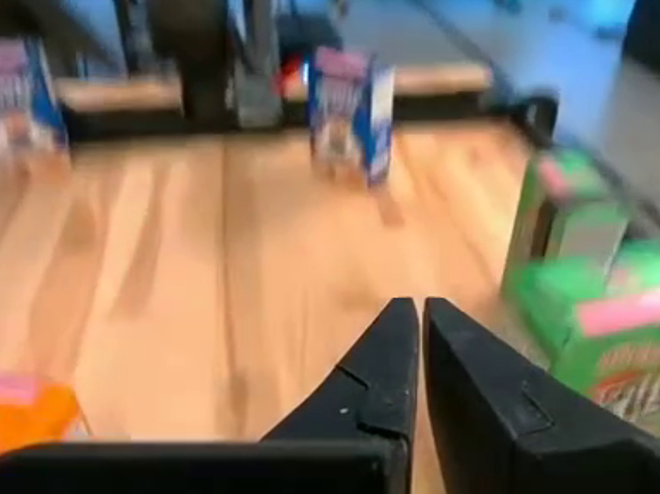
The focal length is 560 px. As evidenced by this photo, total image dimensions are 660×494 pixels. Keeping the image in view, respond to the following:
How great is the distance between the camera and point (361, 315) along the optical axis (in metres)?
0.425

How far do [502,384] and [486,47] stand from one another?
3915 millimetres

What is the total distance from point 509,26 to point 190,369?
166.72 inches

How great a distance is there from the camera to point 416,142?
0.650 m

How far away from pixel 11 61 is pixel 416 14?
4092mm

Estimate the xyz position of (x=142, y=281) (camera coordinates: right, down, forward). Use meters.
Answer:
(-0.147, 0.027, 0.457)

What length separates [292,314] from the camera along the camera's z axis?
0.427m

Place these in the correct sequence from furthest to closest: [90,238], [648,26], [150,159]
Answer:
[648,26] > [150,159] > [90,238]

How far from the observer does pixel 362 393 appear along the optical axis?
6.9cm

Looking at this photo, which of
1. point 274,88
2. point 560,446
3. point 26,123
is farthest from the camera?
point 274,88

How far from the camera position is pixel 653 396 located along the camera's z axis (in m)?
0.265

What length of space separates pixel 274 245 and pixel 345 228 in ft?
0.217

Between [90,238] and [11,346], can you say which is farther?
[90,238]

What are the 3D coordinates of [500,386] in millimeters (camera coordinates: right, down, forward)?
(21, 17, 69)

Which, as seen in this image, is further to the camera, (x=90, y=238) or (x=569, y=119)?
(x=569, y=119)

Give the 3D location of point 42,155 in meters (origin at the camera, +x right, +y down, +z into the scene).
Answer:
(-0.282, -0.090, 0.574)

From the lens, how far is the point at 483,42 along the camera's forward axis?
3673 millimetres

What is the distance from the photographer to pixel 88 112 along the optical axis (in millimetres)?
651

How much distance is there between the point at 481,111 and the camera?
691mm

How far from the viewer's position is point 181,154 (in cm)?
62.2

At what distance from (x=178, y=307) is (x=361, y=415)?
38.8 centimetres

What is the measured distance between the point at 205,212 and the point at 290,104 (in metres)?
0.212

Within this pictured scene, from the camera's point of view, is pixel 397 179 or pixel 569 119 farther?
pixel 569 119
